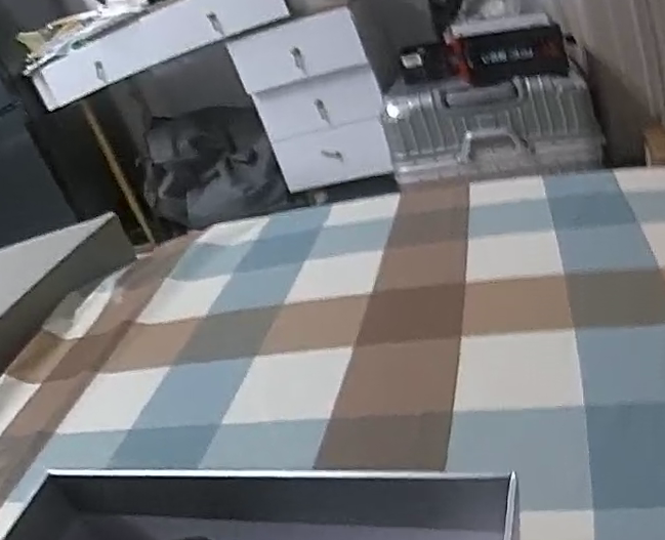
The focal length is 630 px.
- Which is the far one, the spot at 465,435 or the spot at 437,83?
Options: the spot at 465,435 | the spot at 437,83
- the spot at 437,83
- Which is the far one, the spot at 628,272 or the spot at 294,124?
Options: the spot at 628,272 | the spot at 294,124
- the spot at 294,124
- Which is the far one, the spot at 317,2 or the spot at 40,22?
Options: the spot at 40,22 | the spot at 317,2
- the spot at 40,22
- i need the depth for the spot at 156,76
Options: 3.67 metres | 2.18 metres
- 2.18 metres
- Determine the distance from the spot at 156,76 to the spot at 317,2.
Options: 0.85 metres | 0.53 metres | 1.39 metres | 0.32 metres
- 0.85 metres
